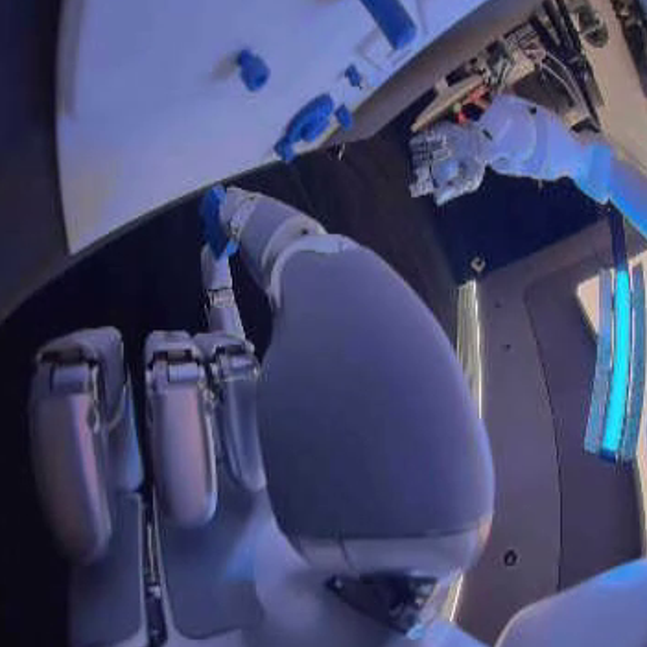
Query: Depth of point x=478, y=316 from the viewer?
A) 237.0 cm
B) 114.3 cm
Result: A) 237.0 cm
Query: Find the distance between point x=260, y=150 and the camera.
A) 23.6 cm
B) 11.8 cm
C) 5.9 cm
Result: A) 23.6 cm
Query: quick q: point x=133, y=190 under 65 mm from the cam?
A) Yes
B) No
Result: B) No
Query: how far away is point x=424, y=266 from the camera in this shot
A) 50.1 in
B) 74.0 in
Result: B) 74.0 in
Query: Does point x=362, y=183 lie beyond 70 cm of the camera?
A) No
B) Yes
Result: B) Yes
